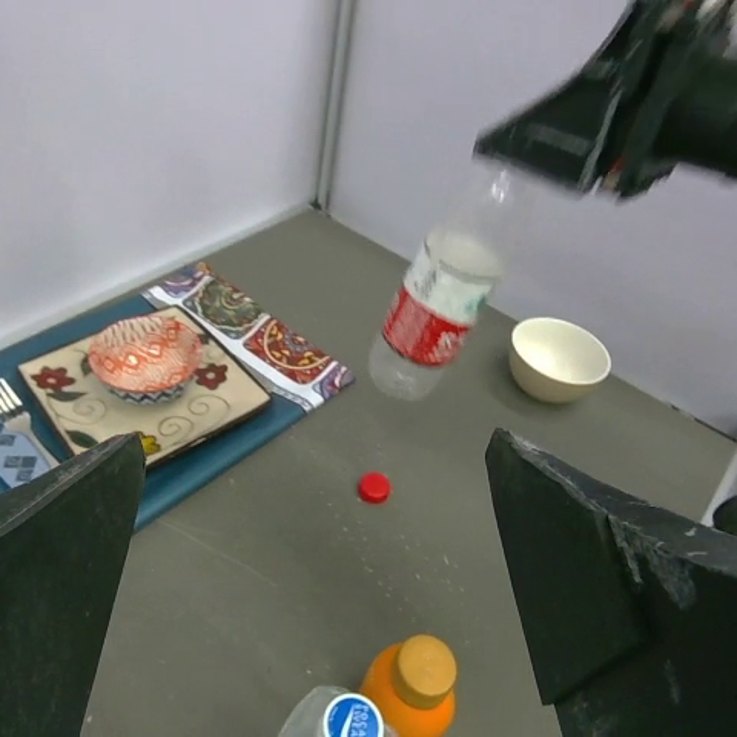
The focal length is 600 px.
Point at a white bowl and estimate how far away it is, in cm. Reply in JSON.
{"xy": [558, 361], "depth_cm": 75.1}
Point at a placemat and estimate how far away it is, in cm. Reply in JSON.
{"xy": [303, 376], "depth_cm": 71.6}
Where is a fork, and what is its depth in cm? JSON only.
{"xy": [5, 403], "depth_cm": 64.0}
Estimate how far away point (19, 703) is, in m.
0.091
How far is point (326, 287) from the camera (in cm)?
86.3
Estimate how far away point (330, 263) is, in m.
0.908
